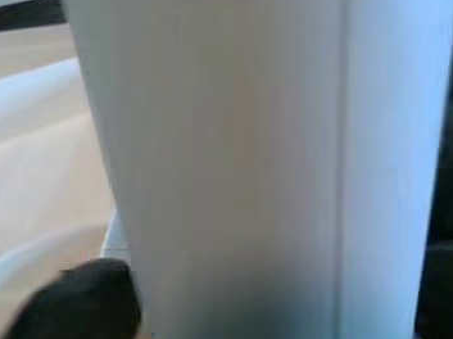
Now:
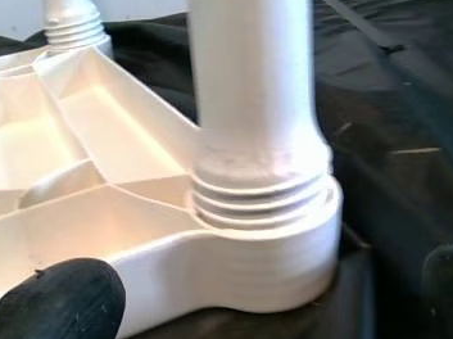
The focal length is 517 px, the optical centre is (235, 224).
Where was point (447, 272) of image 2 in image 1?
on the gripper
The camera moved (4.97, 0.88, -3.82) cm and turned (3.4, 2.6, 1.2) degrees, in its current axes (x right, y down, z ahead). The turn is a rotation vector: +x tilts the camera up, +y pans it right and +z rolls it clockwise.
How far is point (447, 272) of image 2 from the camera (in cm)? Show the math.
Same point in image 1: it moves with the camera, so can't triangulate
Estimated depth ~ 9.2 cm
